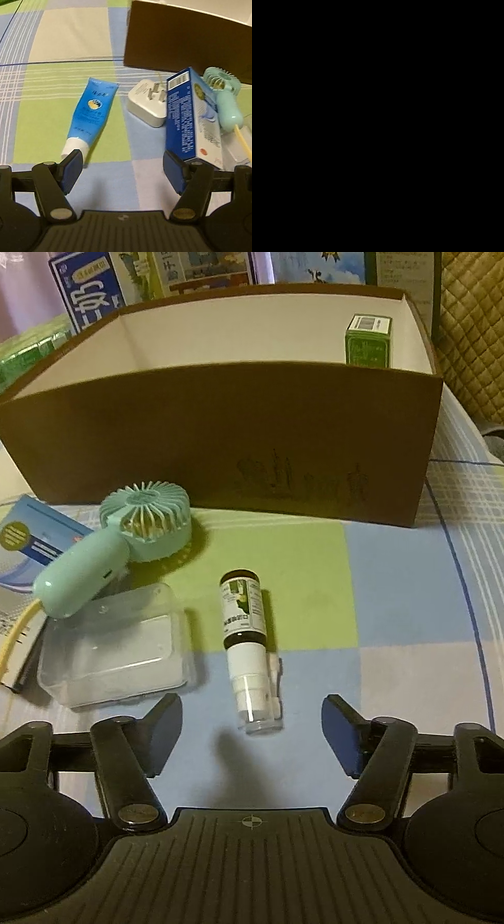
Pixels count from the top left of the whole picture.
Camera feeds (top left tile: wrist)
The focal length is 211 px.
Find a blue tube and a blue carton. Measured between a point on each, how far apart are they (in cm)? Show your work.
Blue tube: pixel (92, 113), depth: about 27.0 cm
Blue carton: pixel (190, 118), depth: about 21.3 cm
Gap in the image plane: about 11.0 cm
Depth gap = 27.0 - 21.3 = 5.7 cm
Straight-line distance = sqrt(gap in the image plane^2 + depth gap^2) = sqrt(11.0^2 + 5.7^2) = 12.4 cm
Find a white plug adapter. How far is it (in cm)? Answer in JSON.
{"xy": [147, 103], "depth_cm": 26.8}
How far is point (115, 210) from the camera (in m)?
0.210
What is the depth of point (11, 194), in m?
0.067
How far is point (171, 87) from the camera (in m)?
0.260
